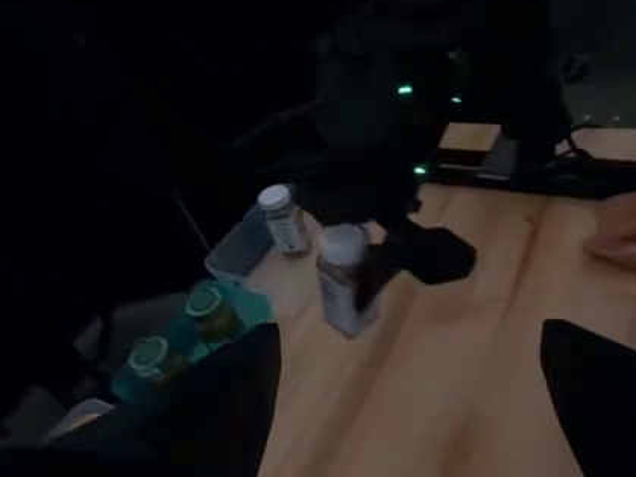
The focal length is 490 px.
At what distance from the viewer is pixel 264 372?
9.2 centimetres

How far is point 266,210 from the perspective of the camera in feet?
2.37

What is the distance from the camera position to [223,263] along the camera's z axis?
28.92 inches

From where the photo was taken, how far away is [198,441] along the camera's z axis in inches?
2.59

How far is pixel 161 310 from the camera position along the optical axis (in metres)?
2.13

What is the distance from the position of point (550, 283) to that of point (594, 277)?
0.174 feet

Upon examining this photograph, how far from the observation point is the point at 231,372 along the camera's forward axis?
0.08 m

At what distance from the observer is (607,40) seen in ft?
8.69

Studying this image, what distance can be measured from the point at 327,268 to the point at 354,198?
0.324ft

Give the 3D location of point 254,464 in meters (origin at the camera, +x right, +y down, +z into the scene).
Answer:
(-0.011, 0.041, 0.089)

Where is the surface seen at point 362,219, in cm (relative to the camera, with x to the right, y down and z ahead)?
(3.2, -1.4, 35.5)

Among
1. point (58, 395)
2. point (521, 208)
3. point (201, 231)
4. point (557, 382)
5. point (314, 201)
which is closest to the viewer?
point (557, 382)

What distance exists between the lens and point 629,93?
7.392 ft

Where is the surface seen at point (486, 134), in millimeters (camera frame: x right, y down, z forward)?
(306, -189, 871)

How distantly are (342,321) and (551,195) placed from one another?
17.12 inches

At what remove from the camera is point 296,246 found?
2.500 ft

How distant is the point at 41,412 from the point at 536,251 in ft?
6.27

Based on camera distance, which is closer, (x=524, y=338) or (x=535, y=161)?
(x=524, y=338)

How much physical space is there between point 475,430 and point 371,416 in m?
0.12

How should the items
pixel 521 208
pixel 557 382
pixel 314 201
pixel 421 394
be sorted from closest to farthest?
pixel 557 382, pixel 314 201, pixel 421 394, pixel 521 208

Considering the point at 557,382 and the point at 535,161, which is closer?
the point at 557,382

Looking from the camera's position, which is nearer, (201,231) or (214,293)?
(214,293)

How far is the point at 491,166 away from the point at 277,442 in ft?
1.71
